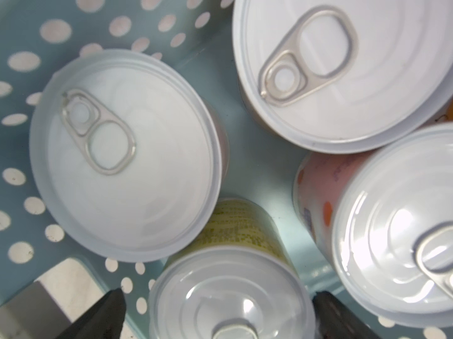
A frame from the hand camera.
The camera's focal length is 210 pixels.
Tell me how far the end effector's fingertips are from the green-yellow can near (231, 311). 0.2 in
